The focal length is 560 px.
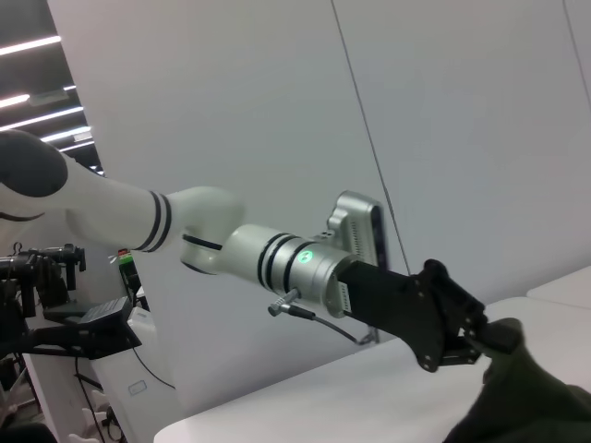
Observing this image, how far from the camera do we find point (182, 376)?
821mm

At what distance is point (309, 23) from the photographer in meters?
0.862

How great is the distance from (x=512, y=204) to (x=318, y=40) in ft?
1.376

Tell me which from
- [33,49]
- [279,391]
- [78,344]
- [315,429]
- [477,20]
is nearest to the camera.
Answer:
[315,429]

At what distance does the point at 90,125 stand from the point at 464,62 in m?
0.592

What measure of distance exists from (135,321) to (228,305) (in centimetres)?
91.2

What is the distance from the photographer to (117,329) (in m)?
1.607

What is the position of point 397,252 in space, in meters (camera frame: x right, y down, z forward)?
(0.155, 0.046, 0.899)

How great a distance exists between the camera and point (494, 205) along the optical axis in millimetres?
933

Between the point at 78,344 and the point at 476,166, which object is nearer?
the point at 476,166

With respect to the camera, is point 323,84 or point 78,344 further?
point 78,344

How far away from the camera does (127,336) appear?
1609 millimetres

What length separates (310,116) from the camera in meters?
0.862

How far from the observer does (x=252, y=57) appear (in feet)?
2.762

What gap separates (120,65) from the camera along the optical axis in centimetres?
80.2

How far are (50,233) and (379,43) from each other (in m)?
3.492

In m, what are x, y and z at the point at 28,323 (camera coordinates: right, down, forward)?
(-0.734, 0.267, 1.518)

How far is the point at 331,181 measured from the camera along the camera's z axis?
34.30 inches

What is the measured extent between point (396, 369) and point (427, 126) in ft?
1.293

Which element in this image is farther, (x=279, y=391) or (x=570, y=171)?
(x=570, y=171)

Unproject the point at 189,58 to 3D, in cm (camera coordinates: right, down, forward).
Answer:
(-16.3, -24.2, 82.2)

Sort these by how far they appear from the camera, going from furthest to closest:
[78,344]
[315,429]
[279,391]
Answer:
1. [78,344]
2. [279,391]
3. [315,429]

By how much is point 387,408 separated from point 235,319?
0.947 feet
